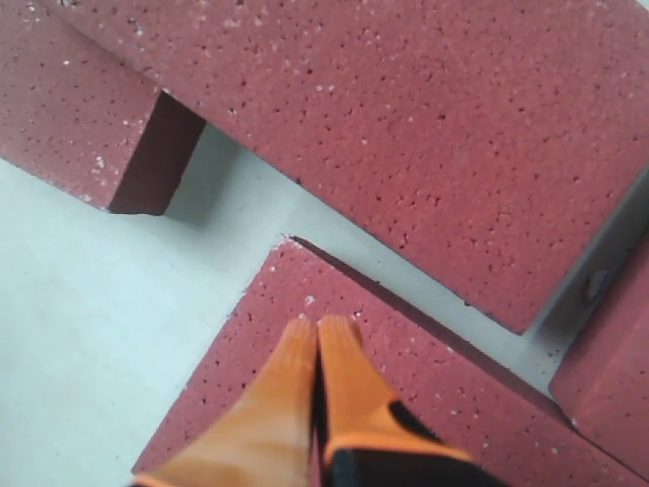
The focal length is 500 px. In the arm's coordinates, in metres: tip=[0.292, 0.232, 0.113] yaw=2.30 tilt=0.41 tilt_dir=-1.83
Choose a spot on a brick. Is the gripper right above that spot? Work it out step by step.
Brick: pixel (467, 398)
Spot straight below the gripper: (362, 302)
Gap right in the image ≈ 0.040 m
Gap up in the image ≈ -0.033 m
Image right, in the arm's axes = (cos(yaw), sin(yaw)) = (cos(2.30), sin(2.30)) = (-0.666, 0.746)
Image up, in the arm's axes = (-sin(yaw), cos(yaw)) = (-0.746, -0.666)
Move = gap right × image right + gap up × image up = 0.040 × (-0.666, 0.746) + (-0.033) × (-0.746, -0.666) = (-0.002, 0.052) m
New position = tip + move = (0.292, 0.232) + (-0.002, 0.052) = (0.290, 0.284) m
Distance to move = √((-0.002)² + 0.052²) = 0.052 m
Lined up (within 0.02 m)? 0.052 ≥ 0.02, so no
